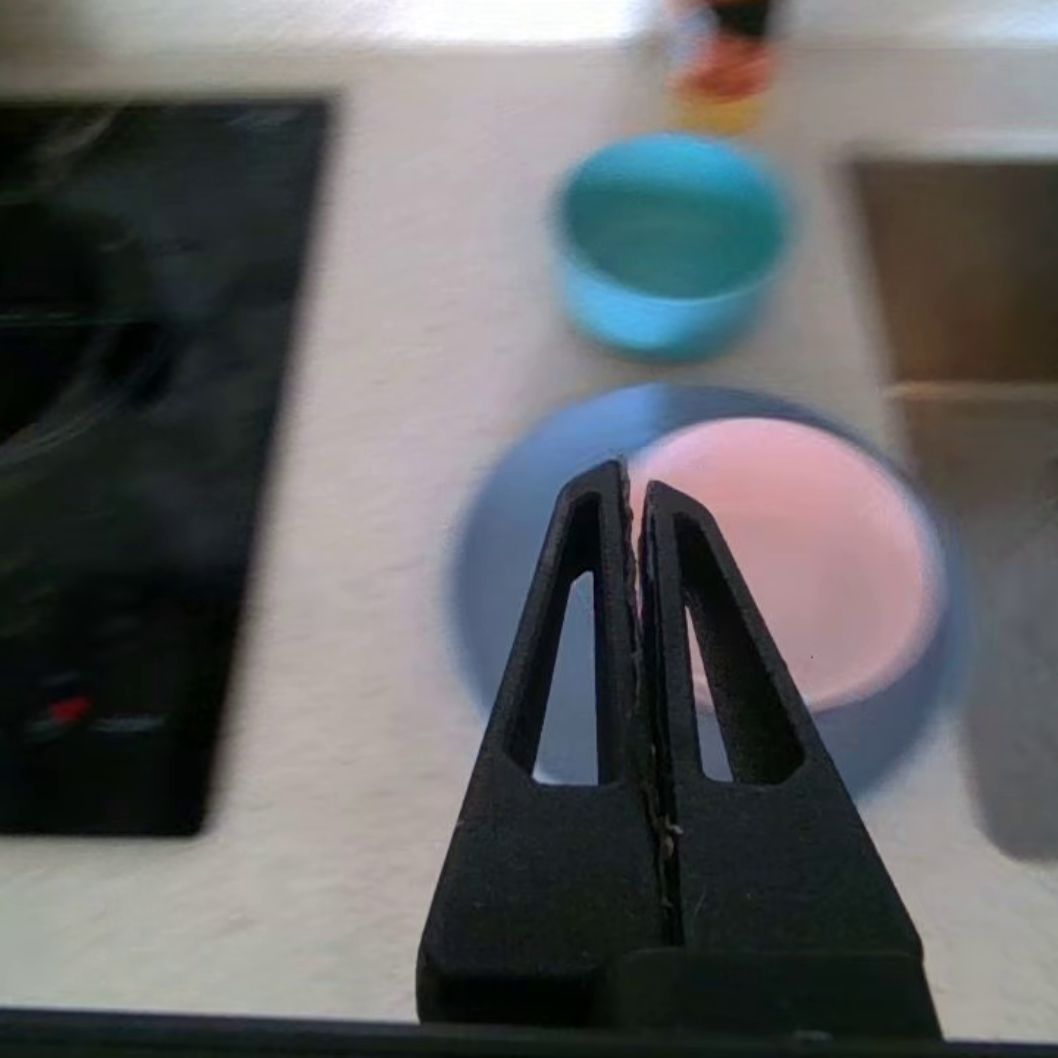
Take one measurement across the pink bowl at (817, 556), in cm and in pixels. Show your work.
Real size ≈ 12.2 cm
Edge pixels: (690, 427), (917, 657)
Apparent size = √((917 − 690)² + (657 − 427)²) = 323 px
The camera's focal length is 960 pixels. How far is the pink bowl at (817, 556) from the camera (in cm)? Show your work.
Depth = focal length × real size / apparent size = 960 × 12.2 / 323 = 36.3 cm
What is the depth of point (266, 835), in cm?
35.6
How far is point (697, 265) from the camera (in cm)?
48.6
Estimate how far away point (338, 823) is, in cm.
35.8
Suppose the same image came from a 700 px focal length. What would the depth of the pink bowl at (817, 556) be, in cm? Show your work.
Depth = focal length × real size / apparent size = 700 × 12.2 / 323 = 26.4 cm
